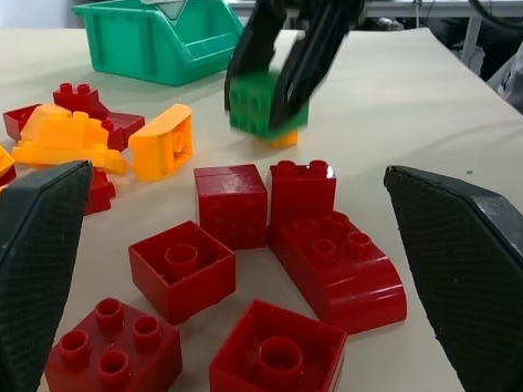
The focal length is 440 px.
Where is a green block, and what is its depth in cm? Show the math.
Location: (251, 93)
Edge pixels: (268, 72), (268, 138)
Size in pixels = 138 − 72 = 66 px
Physical size ≈ 3.9 cm
Depth = focal length × physical size / size in pixels = 440 × 3.9 / 66 = 26.0 cm
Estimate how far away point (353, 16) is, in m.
0.226
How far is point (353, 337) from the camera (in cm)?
15.6
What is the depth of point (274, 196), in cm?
20.7
